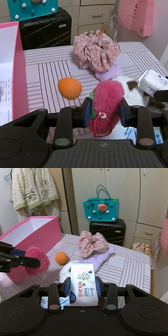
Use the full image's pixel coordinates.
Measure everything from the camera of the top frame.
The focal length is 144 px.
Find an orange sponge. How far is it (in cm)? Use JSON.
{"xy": [70, 87], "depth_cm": 25.8}
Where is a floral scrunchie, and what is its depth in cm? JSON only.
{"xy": [96, 54], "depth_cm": 29.8}
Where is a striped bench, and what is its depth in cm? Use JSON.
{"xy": [48, 71], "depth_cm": 31.6}
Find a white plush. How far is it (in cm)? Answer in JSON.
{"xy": [132, 90], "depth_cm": 23.1}
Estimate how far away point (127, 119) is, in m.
0.104
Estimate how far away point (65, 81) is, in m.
0.263
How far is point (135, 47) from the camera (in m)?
0.460
